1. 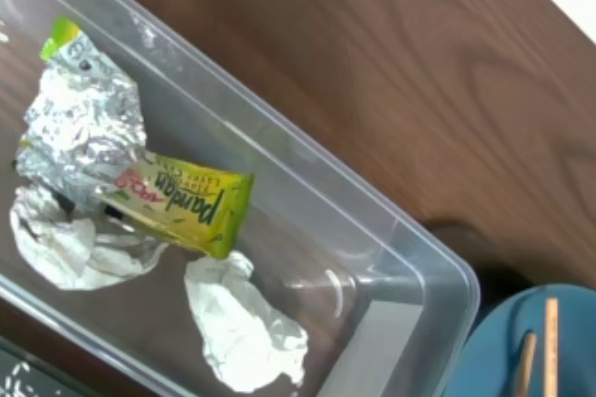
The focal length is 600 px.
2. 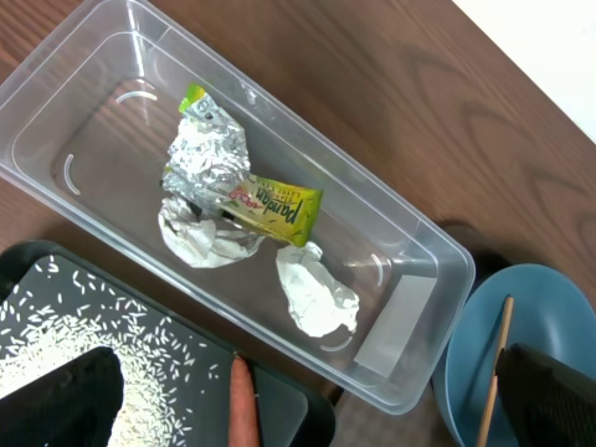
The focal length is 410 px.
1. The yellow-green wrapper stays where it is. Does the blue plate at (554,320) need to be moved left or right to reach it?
Left.
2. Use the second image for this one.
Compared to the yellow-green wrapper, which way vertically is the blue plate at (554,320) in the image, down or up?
Down.
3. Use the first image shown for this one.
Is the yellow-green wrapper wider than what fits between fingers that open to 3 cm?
Yep.
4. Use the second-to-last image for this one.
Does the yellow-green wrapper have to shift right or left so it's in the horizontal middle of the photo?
Right.
